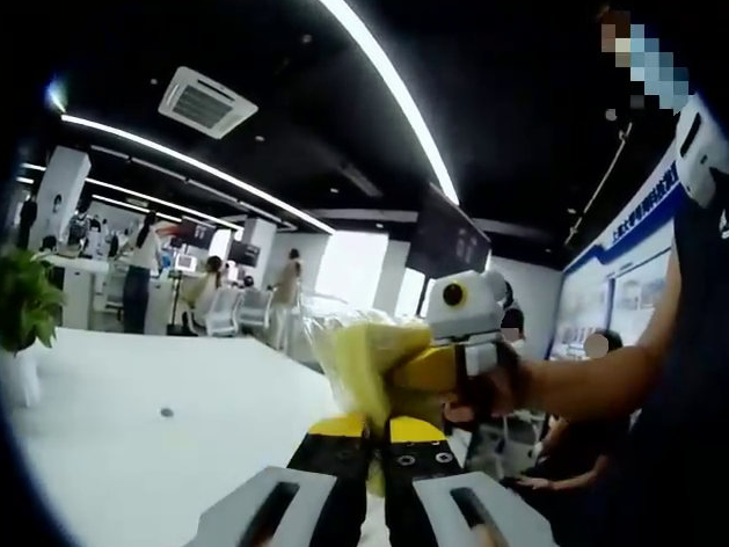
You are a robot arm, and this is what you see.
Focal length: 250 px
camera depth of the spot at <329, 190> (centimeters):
398.4
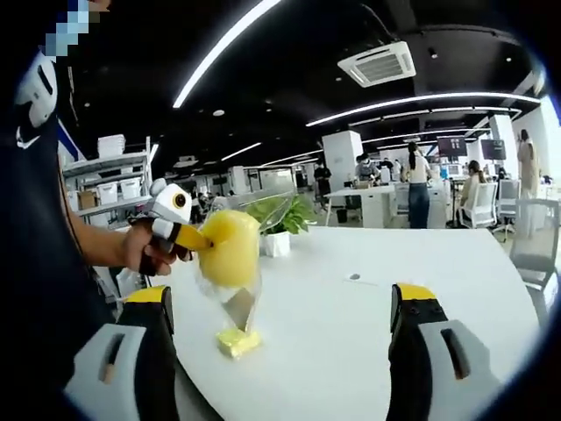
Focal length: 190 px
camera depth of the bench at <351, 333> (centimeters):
34.0
